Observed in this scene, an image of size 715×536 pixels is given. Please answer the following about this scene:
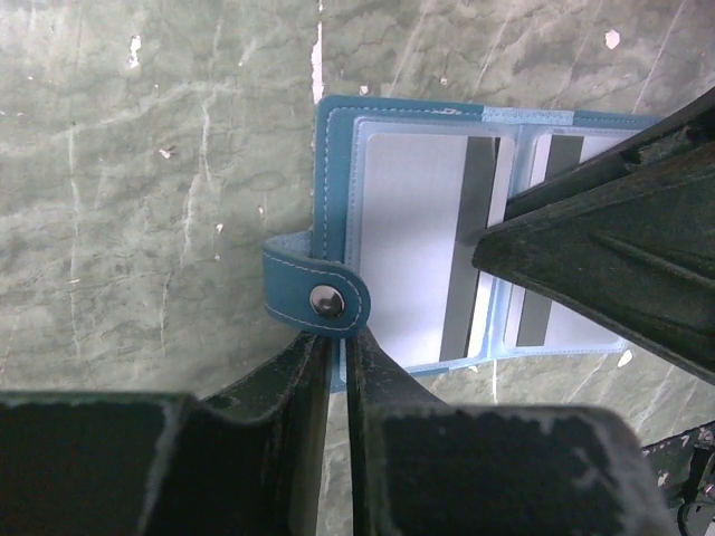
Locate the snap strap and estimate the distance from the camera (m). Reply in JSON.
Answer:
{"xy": [318, 296], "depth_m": 0.118}

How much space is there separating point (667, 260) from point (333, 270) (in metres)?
0.088

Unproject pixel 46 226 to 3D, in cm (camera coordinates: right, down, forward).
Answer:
(-8.2, -1.2, 11.4)

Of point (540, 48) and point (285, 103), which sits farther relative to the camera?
point (540, 48)

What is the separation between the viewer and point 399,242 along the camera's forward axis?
151 mm

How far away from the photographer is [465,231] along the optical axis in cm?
15.8

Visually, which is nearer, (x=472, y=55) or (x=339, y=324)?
(x=339, y=324)

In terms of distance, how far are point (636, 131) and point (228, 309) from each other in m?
0.175

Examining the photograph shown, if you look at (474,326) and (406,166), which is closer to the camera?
(406,166)

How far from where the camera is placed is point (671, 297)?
4.61 inches

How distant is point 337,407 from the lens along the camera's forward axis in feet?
0.560

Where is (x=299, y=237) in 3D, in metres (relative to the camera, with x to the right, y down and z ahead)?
(-0.018, -0.011, 0.141)

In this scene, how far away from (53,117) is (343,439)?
14.5 centimetres

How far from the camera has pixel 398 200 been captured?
145 mm

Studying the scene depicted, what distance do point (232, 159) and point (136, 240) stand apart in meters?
0.036

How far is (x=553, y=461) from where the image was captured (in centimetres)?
3.1

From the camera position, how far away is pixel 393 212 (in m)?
0.146

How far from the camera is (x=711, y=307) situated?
11.3cm
